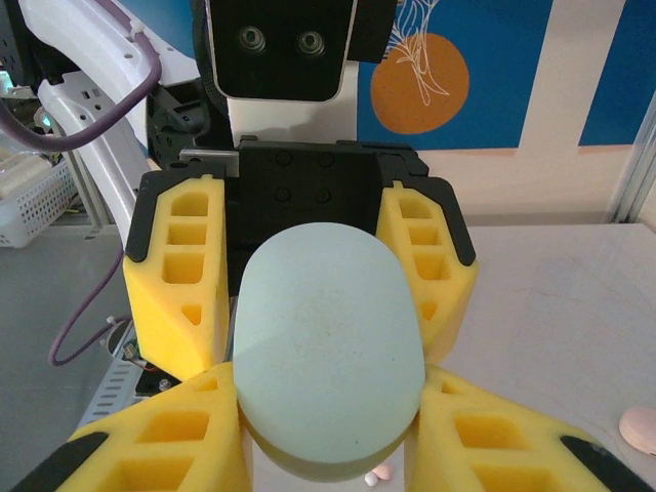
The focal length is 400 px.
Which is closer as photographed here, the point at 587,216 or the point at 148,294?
the point at 148,294

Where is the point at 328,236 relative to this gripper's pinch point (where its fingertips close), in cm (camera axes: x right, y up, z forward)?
(-0.1, 3.6, 0.5)

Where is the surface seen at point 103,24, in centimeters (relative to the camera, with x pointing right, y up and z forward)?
(-16.8, 16.8, 30.1)

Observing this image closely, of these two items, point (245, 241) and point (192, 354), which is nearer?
point (192, 354)

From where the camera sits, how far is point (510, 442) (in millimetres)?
65

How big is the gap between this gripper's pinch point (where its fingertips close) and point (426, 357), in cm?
2.9

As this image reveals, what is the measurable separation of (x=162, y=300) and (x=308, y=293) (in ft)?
0.133

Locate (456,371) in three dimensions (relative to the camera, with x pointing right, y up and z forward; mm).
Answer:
(156, -150, 479)

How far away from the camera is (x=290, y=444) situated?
7.2 cm

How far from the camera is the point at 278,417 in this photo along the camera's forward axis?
0.074 meters

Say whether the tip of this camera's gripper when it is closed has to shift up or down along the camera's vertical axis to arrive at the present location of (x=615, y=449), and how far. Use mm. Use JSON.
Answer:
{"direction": "down", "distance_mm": 169}

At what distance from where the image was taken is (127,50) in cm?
29.2

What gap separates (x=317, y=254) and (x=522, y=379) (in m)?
0.464

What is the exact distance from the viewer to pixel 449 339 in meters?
0.119

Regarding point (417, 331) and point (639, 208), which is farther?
point (639, 208)

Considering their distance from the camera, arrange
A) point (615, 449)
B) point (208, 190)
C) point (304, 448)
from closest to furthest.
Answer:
point (304, 448)
point (208, 190)
point (615, 449)

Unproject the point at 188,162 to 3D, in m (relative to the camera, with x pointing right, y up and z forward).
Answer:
(-0.048, 0.029, 0.141)

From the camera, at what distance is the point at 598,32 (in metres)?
0.619

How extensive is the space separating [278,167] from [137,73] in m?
0.198

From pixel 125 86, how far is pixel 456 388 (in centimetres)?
31.3

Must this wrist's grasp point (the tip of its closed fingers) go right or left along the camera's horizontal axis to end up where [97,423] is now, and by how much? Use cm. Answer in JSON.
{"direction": "left", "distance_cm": 3.9}

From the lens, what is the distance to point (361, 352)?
8.2 cm

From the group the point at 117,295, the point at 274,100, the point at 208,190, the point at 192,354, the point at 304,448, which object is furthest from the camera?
the point at 117,295

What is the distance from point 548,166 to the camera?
2.446 ft

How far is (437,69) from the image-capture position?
2.130 feet

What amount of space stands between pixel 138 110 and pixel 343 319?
275 millimetres
